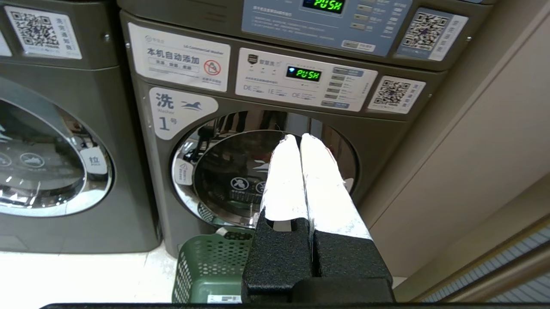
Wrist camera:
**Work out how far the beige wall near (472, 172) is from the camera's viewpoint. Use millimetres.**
792 mm

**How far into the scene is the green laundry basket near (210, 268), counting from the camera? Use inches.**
43.8 in

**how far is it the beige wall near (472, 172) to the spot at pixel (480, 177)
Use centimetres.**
4.1 cm

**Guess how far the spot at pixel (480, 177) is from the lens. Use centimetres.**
80.9 cm

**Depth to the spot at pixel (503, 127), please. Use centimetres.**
67.3 cm

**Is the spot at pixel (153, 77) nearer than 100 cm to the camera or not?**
Yep

